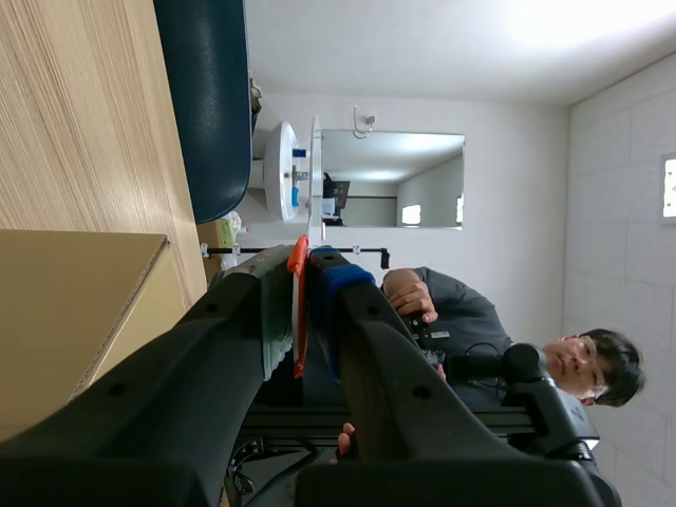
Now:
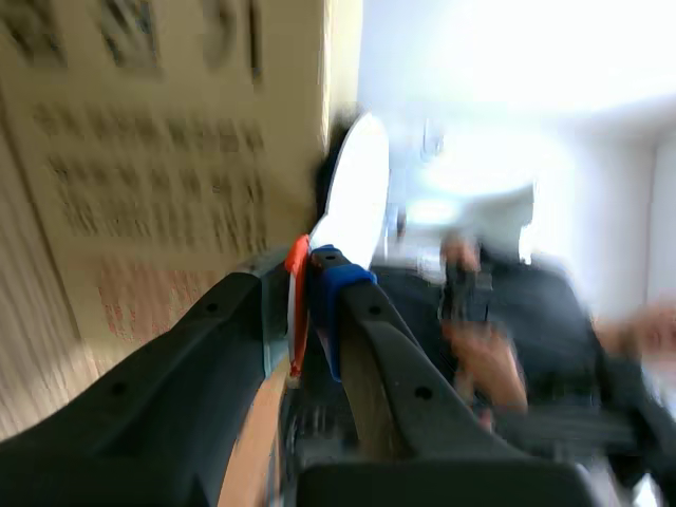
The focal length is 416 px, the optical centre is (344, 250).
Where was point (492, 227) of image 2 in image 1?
[429, 197]
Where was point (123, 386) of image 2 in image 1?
on the gripper
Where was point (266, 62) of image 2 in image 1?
out of view
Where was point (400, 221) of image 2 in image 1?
[341, 200]
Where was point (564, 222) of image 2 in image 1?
[494, 187]
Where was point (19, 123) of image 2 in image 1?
out of view
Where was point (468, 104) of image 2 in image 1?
[393, 80]
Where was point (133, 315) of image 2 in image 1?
out of view
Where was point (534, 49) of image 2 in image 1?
[449, 28]
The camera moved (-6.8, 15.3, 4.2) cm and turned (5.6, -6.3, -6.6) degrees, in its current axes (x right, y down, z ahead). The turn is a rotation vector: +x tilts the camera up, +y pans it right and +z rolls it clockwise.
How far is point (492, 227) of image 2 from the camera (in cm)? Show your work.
Match in image 1: (429, 197)
Lens distortion: small
With the camera's turn undone = (429, 197) rotated by (-5.6, 6.3, 6.6) degrees = (481, 250)
Shift in y = 250 - 227 = 23 px
Pixels from centre = 250 - 250 = 0 px
Depth = (focal length * move down - pixels from centre * move ahead) / shift = (416 * 15.3 - 0 * 4.2) / 23 = (6364.8 - 0) / 23 = 6364.8 / 23 = 276.7 cm
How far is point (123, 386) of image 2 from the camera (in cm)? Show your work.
Match in image 1: it moves with the camera, so can't triangulate
Depth by eye: about 5.9 cm
